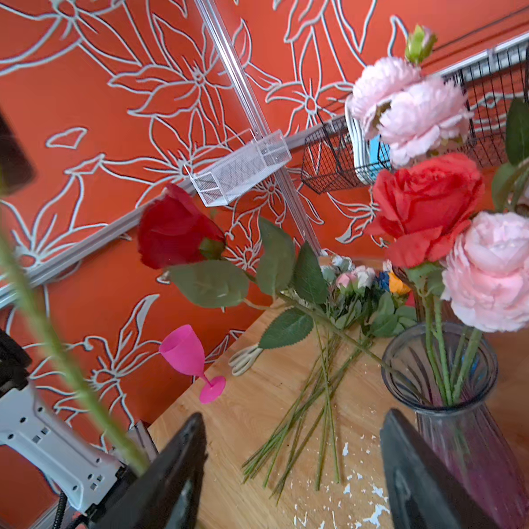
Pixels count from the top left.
Input: Suppose the picture is rotated 180 degrees. Which side of the gripper would the vase then be on, left or right?
Output: left
Input: Would the vase be in the half of this photo touching the neighbouring image if the neighbour went on the right?
Output: yes
Input: Which direction in the camera image, left or right, would you advise sending the gripper so it ends up farther from the pink bloom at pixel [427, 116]?
Output: left
